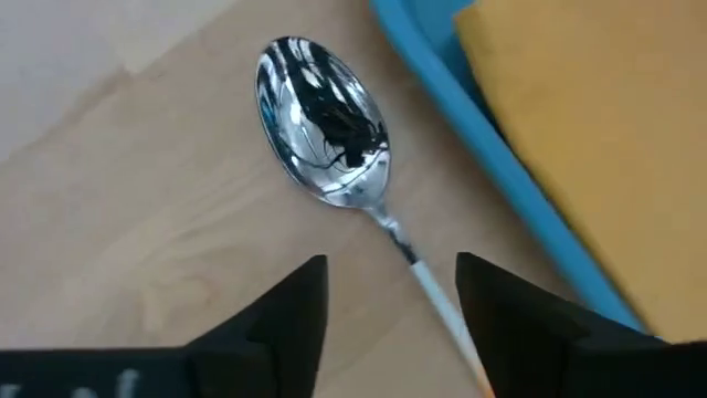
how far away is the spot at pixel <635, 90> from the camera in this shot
157 mm
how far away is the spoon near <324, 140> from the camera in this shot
139 mm
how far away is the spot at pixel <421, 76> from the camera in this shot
132 mm
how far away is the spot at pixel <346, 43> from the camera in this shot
155 mm
